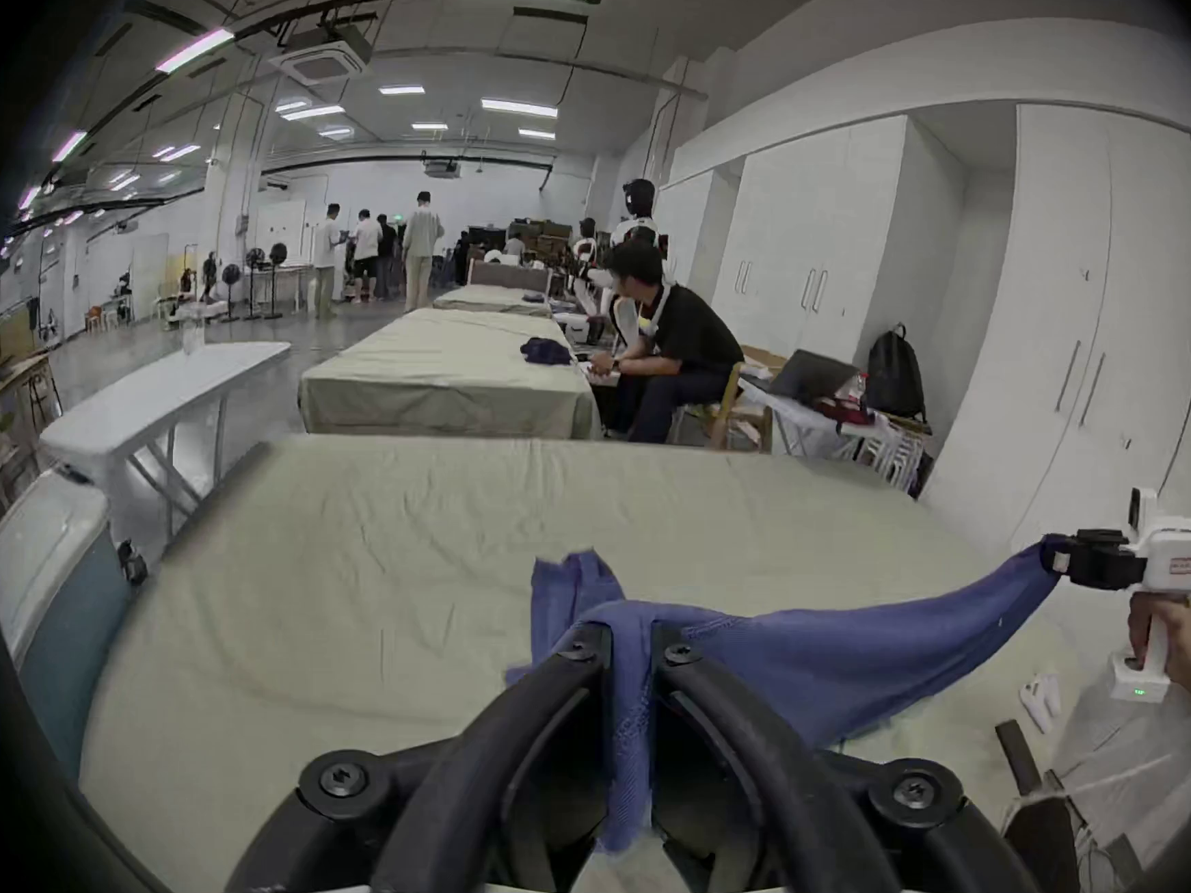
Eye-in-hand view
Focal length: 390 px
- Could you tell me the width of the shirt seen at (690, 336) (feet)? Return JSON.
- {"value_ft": 1.3}
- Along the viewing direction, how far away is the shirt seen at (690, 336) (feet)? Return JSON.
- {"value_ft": 5.1}
